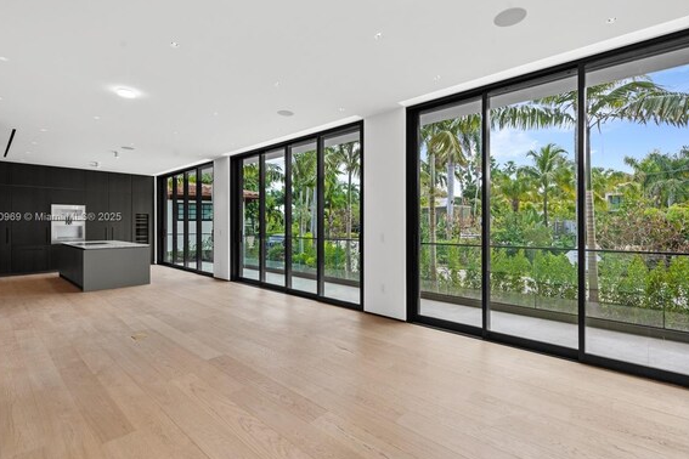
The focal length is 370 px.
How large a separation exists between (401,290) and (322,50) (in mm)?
3253

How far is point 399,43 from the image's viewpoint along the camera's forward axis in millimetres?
3175

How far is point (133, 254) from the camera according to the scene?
795 centimetres

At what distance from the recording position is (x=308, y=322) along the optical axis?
510 centimetres

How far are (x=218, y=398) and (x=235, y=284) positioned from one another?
5.50m

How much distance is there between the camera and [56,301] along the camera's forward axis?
647 centimetres

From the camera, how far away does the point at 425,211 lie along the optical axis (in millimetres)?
5038

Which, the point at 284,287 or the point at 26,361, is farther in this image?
the point at 284,287

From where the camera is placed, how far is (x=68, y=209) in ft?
33.8

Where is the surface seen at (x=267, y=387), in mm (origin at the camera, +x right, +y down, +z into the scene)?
(-632, 1313, 3097)

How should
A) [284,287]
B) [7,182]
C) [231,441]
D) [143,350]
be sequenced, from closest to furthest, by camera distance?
[231,441] < [143,350] < [284,287] < [7,182]

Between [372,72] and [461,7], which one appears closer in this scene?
[461,7]

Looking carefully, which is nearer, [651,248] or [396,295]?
[651,248]

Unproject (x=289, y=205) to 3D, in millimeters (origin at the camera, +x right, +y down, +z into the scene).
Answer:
(-1062, -470, 7159)

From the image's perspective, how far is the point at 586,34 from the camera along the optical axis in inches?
119

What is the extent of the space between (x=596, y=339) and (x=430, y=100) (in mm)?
3307

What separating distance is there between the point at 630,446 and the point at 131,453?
9.84 feet

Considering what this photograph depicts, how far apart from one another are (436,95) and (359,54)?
5.11ft

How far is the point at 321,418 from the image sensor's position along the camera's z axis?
2609 mm

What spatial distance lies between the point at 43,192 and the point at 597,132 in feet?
40.4

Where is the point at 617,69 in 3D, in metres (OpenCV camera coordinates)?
(2.65, -1.55, 3.41)

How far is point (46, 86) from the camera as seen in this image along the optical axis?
4281 millimetres

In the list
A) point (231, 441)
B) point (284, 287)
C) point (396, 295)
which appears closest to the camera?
point (231, 441)
